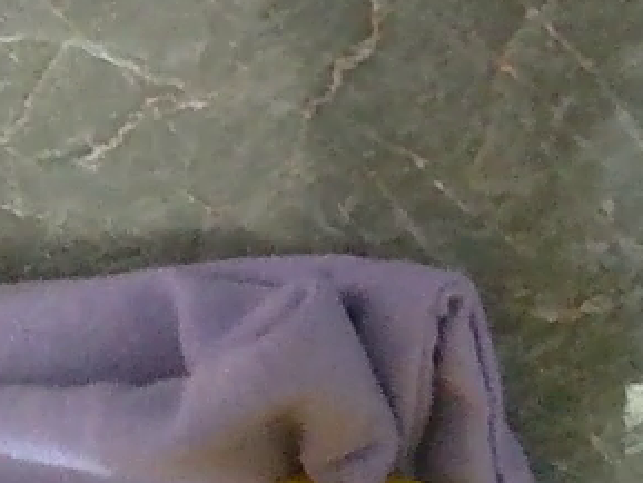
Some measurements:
Point (550, 176) appears at a camera distance of 8 centimeters.
Point (512, 72) is at a depth of 8 centimeters.
The distance from the camera to point (143, 475) comes out to 9 centimeters.
The image puts point (112, 43) at a depth of 8 centimeters.
In camera coordinates, point (441, 161) has a depth of 8 centimeters.
From the lens, point (530, 205) is about 8 centimeters away.
The vector from point (143, 475) to point (530, 205) has a length of 5 centimeters.
